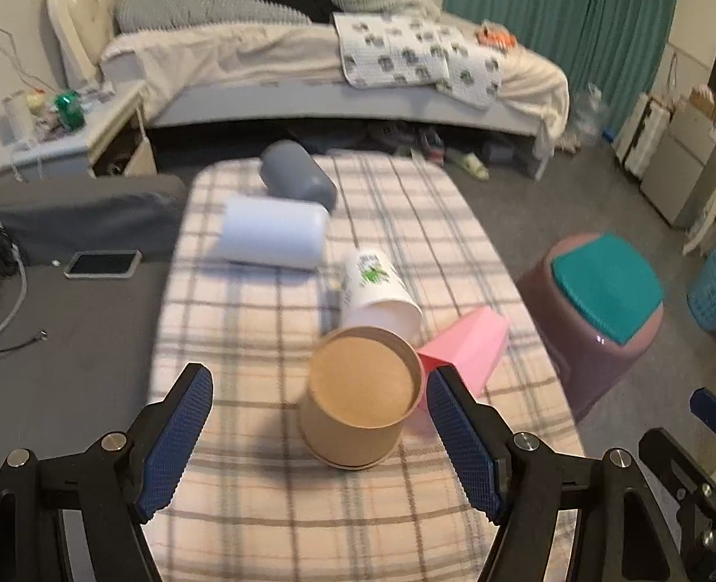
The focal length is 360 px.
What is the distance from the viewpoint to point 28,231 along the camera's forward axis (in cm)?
50.2

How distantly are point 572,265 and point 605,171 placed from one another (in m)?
2.214

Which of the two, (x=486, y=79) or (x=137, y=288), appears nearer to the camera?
(x=137, y=288)

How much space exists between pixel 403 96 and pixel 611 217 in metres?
1.335

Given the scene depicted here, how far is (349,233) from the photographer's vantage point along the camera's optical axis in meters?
0.433

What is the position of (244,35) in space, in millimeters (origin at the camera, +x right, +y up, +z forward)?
(-367, 883, 970)

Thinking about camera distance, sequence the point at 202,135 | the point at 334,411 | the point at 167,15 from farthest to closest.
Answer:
the point at 202,135
the point at 167,15
the point at 334,411

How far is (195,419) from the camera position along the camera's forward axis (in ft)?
0.296

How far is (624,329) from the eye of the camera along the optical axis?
448 millimetres

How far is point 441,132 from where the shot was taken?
1.648 meters

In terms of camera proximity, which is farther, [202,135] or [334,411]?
[202,135]

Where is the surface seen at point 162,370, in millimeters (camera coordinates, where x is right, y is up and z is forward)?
(-173, -73, 283)

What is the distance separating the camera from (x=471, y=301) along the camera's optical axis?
0.386 metres

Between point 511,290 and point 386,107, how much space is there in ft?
3.563

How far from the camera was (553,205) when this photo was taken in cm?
153.3

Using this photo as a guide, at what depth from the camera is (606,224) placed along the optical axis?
1.547 metres

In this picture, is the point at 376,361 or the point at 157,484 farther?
the point at 376,361

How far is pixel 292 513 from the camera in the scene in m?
0.227

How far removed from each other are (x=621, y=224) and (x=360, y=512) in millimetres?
2062

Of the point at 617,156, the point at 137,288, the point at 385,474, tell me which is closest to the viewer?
the point at 385,474

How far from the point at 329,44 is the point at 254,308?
113.6cm

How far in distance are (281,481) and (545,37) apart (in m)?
3.660

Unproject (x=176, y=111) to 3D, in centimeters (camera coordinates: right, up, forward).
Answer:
(-64.9, 65.6, 106.9)
